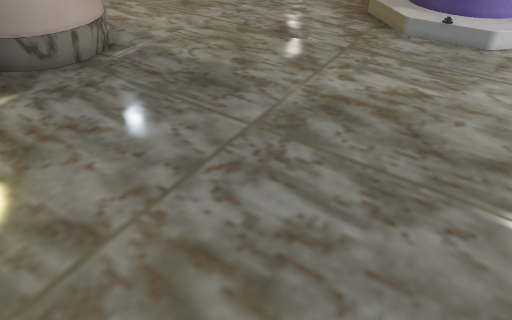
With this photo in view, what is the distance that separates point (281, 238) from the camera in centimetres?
41.2

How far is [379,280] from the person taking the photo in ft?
1.215

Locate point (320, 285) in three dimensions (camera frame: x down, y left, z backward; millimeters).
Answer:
(127, -65, -365)

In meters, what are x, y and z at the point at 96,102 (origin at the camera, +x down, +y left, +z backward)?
(-0.105, 0.291, -0.658)

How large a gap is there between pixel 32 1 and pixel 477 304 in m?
0.858

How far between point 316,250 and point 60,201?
32.3 cm

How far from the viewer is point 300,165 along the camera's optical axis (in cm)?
51.8

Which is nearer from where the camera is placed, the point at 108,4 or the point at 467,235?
the point at 467,235

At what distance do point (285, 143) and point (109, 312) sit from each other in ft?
1.094

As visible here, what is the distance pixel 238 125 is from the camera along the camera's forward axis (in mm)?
601

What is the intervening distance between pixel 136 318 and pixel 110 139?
314mm

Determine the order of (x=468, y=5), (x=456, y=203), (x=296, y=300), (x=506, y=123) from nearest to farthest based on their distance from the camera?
1. (x=296, y=300)
2. (x=456, y=203)
3. (x=506, y=123)
4. (x=468, y=5)

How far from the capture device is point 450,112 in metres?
0.640

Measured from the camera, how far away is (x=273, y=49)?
2.854ft

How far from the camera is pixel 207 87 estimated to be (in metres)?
0.709

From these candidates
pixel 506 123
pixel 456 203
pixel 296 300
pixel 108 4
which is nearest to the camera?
pixel 296 300

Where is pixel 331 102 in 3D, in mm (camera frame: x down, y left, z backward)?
(-106, -139, -665)

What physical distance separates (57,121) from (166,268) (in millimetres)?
375

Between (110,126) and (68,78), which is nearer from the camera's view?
(110,126)

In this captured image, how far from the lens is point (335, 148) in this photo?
551 millimetres

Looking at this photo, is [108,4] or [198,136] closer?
[198,136]

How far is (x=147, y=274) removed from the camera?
37.4cm

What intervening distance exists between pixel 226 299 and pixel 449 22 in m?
0.878
